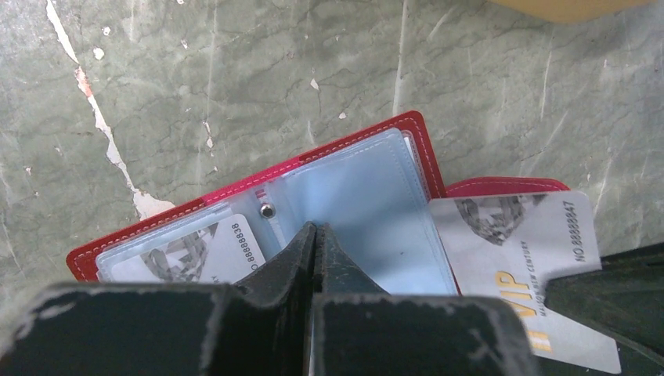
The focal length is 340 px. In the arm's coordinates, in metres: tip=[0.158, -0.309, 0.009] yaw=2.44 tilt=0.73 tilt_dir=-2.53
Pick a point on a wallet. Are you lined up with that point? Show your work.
Wallet: pixel (360, 184)
Where the gripper would land if it went straight down: (314, 225)
Offset right in the image ≈ 0.018 m
Offset up in the image ≈ 0.020 m
Image right, in the arm's axes = (cos(yaw), sin(yaw)) = (cos(2.44), sin(2.44)) = (-0.764, 0.645)
Image up, in the arm's axes = (-sin(yaw), cos(yaw)) = (-0.645, -0.764)
Move = offset right × image right + offset up × image up = 0.018 × (-0.764, 0.645) + 0.020 × (-0.645, -0.764) = (-0.027, -0.004) m
New position = tip + move = (0.158, -0.309) + (-0.027, -0.004) = (0.131, -0.313) m
Distance to move = √((-0.027)² + (-0.004)²) = 0.027 m
Lined up (within 0.02 m)? 0.027 ≥ 0.02, so no
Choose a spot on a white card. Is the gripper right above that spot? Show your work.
White card: pixel (519, 242)
Where the gripper would land if it went straight down: (314, 225)
Offset right in the image ≈ 0.068 m
Offset up in the image ≈ 0.004 m
Image right, in the arm's axes = (cos(yaw), sin(yaw)) = (cos(2.44), sin(2.44)) = (-0.764, 0.645)
Image up, in the arm's axes = (-sin(yaw), cos(yaw)) = (-0.645, -0.764)
Move = offset right × image right + offset up × image up = 0.068 × (-0.764, 0.645) + 0.004 × (-0.645, -0.764) = (-0.055, 0.041) m
New position = tip + move = (0.158, -0.309) + (-0.055, 0.041) = (0.103, -0.268) m
Distance to move = √((-0.055)² + 0.041²) = 0.069 m
Lined up (within 0.02 m)? 0.069 ≥ 0.02, so no
